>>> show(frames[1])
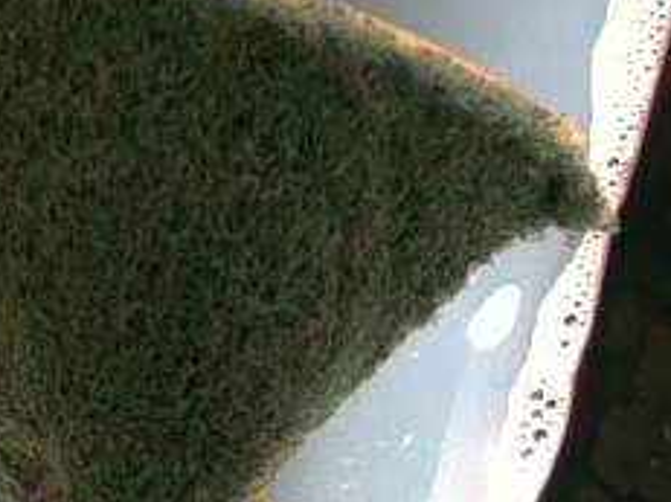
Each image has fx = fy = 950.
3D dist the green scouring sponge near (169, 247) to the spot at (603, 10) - 9.2 centimetres
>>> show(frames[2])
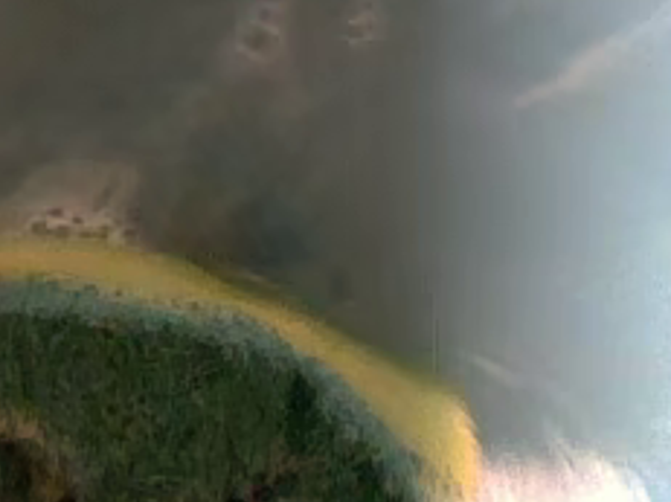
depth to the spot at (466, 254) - 10.7 centimetres
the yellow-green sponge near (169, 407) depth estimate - 9.3 centimetres
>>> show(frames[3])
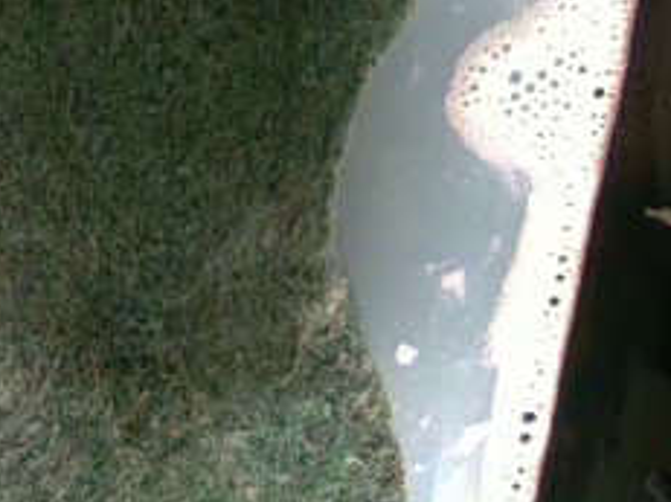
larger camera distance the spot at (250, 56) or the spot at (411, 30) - the spot at (411, 30)
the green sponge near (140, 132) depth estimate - 10.1 centimetres
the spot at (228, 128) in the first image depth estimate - 7.7 centimetres
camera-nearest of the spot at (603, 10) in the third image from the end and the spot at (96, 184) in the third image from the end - the spot at (96, 184) in the third image from the end
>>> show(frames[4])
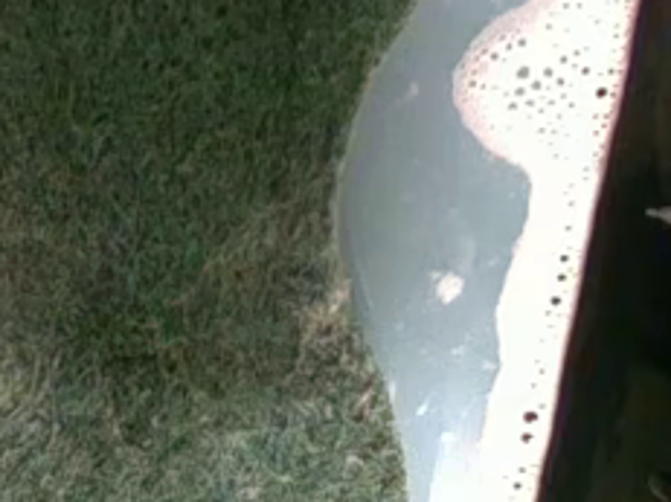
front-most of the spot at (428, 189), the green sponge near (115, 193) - the green sponge near (115, 193)
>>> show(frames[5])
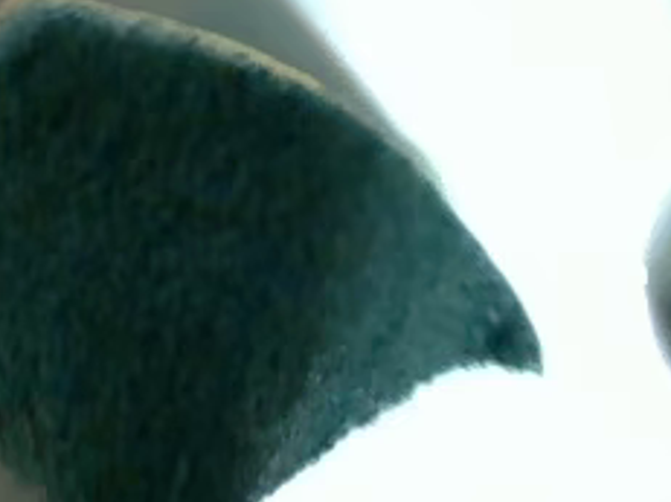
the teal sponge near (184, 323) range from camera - 8.3 centimetres
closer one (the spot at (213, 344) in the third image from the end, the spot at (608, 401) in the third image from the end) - the spot at (213, 344) in the third image from the end
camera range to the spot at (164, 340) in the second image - 9.3 centimetres
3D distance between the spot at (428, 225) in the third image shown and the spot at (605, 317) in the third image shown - 2.9 centimetres
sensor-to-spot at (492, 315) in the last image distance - 10.6 centimetres
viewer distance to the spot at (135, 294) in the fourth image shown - 10.5 centimetres
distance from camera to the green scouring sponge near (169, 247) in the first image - 7.8 centimetres
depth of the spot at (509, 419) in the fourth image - 14.4 centimetres
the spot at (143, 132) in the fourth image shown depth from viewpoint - 10.1 centimetres
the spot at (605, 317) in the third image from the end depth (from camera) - 14.1 centimetres
